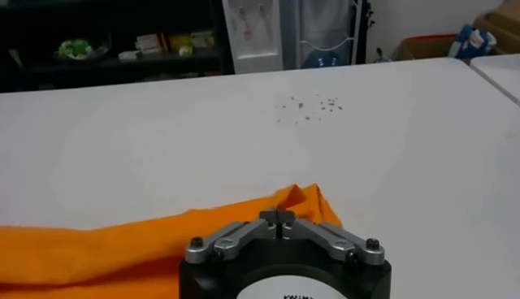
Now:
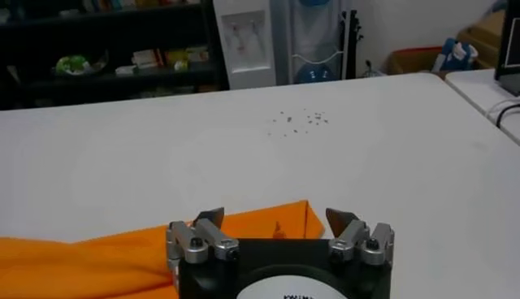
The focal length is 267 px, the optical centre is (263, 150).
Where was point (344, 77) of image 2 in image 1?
[354, 64]
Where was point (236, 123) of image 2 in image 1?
[243, 108]
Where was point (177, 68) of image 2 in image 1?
[181, 54]
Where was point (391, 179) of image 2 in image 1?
[414, 171]
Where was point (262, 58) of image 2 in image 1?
[269, 45]
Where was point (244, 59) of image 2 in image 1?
[250, 45]
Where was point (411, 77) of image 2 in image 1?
[432, 62]
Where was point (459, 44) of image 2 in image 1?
[477, 31]
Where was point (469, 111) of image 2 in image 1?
[499, 99]
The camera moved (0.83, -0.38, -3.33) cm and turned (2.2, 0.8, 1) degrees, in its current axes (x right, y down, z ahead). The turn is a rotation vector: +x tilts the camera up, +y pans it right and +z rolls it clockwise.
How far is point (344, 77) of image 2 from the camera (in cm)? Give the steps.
Match in image 1: (354, 64)
Lens distortion: small
Without the rotation = (354, 64) rotated by (-2.2, -0.8, -1) degrees = (347, 74)
Shift in x = 347 - 344 = 3 px, too small to triangulate
Estimated depth ≈ 171.1 cm
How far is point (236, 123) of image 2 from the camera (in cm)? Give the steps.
Match in image 1: (243, 108)
Lens distortion: small
Without the rotation = (243, 108) rotated by (-2.2, -0.8, -1) degrees = (239, 119)
Shift in y = 119 - 123 = -4 px, too small to triangulate
Estimated depth ≈ 53.5 cm
